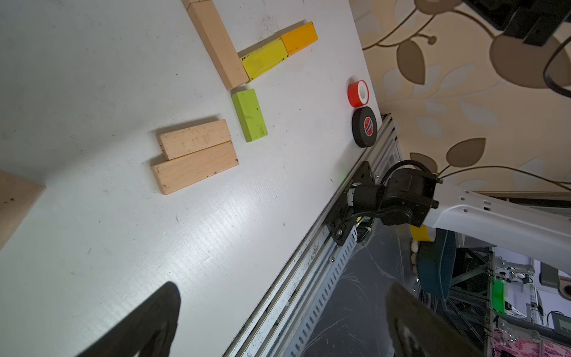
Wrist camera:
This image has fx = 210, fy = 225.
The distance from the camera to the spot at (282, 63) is 0.33 m.
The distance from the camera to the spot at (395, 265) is 0.61 m.
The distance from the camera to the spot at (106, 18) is 0.18 m.
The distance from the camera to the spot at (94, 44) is 0.18 m.
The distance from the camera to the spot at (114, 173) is 0.19 m.
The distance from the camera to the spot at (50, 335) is 0.16 m.
